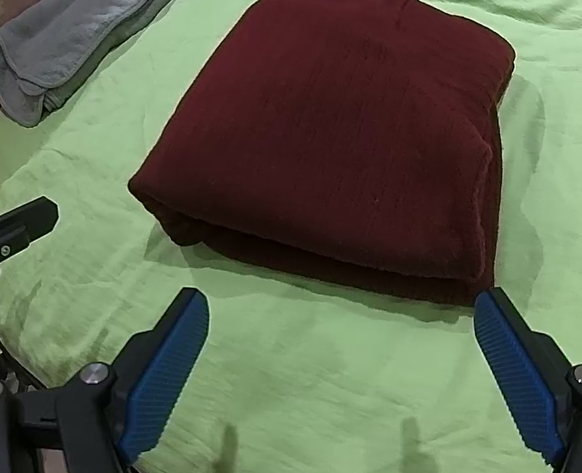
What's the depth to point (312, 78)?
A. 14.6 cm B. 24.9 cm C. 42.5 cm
B

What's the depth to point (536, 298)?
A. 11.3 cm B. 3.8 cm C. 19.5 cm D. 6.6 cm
C

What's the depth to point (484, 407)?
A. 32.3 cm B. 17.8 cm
B

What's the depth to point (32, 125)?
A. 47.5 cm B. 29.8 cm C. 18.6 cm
A

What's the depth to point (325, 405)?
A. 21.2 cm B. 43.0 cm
A

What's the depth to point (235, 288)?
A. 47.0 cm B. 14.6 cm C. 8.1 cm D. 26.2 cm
D

